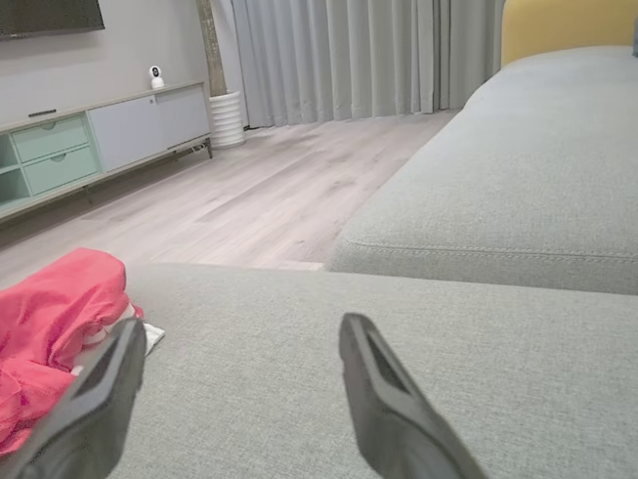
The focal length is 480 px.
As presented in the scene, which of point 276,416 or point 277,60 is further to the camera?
point 277,60

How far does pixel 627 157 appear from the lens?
0.713m

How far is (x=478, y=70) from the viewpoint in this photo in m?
3.644

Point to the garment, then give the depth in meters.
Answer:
[1, 375], 0.295 meters

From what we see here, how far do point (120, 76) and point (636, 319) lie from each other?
325.8cm

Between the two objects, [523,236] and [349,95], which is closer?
[523,236]

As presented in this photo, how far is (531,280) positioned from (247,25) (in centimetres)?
410.2

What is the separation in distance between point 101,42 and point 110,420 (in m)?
3.322

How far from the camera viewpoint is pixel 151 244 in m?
1.794

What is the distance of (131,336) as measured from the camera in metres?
0.096

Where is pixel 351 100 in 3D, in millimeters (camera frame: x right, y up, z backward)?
(230, 1086, -4022)

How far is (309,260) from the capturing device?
1453 mm

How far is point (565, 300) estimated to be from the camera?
1.261 feet

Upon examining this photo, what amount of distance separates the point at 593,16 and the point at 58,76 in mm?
2713

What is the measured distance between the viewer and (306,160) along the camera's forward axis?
2.810 meters

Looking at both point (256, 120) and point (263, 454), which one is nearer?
point (263, 454)

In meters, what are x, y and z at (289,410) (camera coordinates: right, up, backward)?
(-0.017, -0.100, -0.274)

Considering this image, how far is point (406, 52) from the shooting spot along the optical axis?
12.304 ft
